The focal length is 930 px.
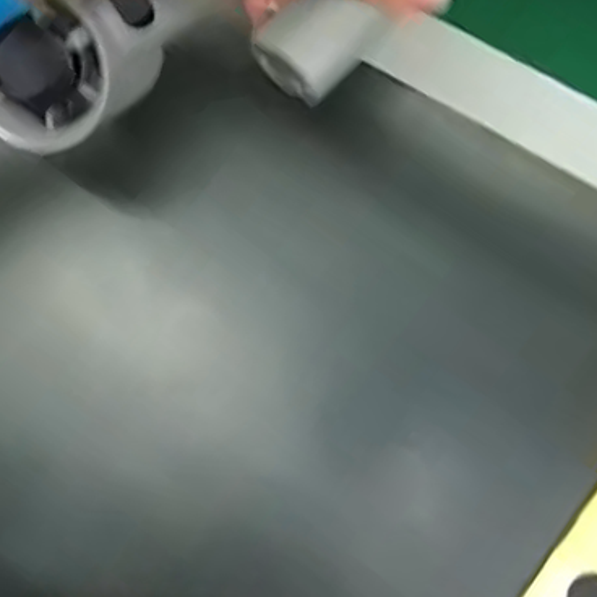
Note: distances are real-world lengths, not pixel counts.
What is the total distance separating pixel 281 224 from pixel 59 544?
0.18 metres

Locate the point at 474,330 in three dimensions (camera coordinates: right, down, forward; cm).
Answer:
(8.5, 1.4, 46.4)

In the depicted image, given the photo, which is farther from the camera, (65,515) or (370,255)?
(370,255)

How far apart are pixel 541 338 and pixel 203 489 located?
17.3cm

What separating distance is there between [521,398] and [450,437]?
1.52 inches

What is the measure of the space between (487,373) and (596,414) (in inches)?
2.04

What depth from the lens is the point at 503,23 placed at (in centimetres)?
46.9

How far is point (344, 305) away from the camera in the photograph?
47.7 cm

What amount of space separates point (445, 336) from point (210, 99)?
16.4cm

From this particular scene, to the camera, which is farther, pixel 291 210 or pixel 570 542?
pixel 291 210

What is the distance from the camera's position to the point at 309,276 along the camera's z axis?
1.566 feet

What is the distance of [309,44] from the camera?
0.949ft

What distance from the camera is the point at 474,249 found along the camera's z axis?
46.3 centimetres

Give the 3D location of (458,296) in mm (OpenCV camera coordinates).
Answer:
(78, -2, 466)

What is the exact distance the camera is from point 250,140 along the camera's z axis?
0.46 m

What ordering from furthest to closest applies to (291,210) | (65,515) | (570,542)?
(291,210), (65,515), (570,542)

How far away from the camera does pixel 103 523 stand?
1.415 ft

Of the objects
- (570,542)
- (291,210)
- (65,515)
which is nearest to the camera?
(570,542)

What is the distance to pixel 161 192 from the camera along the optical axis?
0.46 m

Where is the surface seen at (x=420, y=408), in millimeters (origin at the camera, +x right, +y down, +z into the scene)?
(59, 52, 470)

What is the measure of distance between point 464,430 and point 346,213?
11.9 cm

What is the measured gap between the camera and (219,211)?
47.0 cm
